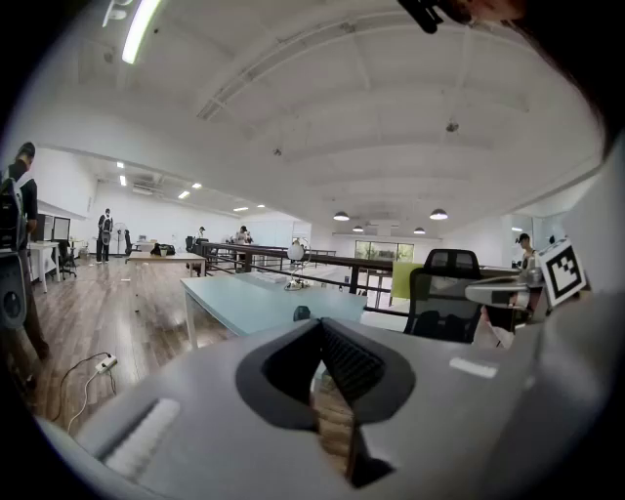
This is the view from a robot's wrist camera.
How much extra depth does pixel 329,173 have over pixel 393,312 in metres?
Approximately 3.29 m
Which is the far one, pixel 216,154 or pixel 346,264?
Pixel 216,154
Depth check: is pixel 301,298 in front of pixel 352,126 from the camera's point of view?
Yep
How far away does pixel 264,117 sit from the point where this was shot in metres?
Approximately 2.26 m
